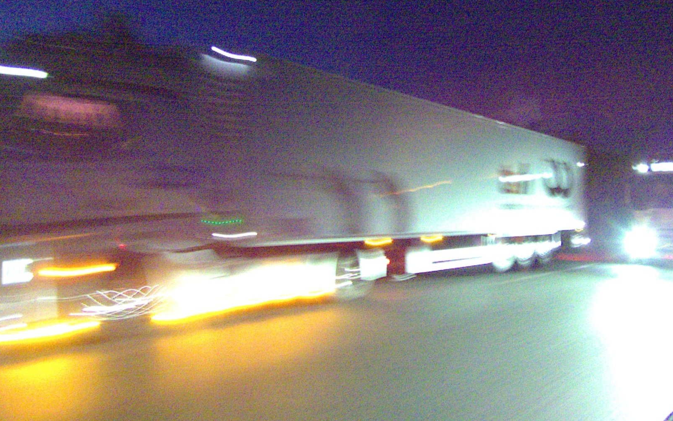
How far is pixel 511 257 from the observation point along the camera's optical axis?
11.5 m

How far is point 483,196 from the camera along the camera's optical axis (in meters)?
10.4

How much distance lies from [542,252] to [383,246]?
597 centimetres

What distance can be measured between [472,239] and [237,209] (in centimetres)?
911

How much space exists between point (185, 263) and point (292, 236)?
5.53 feet

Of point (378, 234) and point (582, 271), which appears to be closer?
point (378, 234)

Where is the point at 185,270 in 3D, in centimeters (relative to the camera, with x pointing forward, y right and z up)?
(635, -231, -89)

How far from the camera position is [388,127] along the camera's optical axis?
8.15 meters

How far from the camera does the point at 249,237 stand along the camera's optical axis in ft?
21.9

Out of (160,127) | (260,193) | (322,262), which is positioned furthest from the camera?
(322,262)

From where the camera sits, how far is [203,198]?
5.89m

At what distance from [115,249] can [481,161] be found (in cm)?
836

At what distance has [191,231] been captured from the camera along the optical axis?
18.9ft

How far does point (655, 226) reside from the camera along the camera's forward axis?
13375mm

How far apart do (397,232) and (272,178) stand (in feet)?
9.80

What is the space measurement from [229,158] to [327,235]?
209 cm

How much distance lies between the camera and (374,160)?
7925 millimetres

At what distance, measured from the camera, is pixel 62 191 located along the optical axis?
4.91 metres

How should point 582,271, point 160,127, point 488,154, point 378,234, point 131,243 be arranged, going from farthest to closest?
1. point 582,271
2. point 488,154
3. point 378,234
4. point 160,127
5. point 131,243

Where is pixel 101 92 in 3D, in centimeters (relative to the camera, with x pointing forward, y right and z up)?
(514, -287, 140)

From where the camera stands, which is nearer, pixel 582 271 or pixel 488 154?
pixel 488 154

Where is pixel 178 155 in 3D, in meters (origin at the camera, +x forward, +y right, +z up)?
(5.71, -2.15, 0.72)
